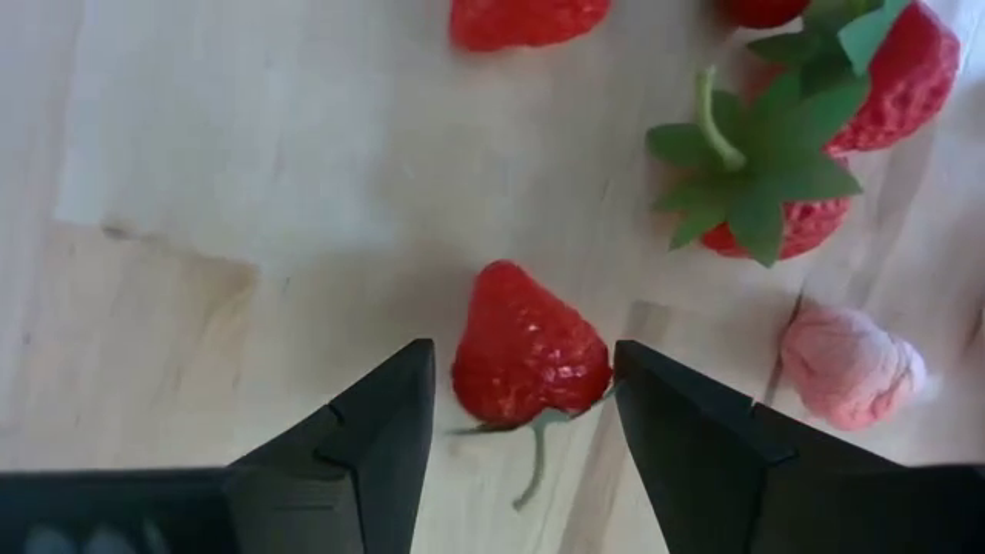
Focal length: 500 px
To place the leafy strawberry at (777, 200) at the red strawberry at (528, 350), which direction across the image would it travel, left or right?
left
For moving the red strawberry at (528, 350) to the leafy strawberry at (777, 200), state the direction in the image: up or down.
up
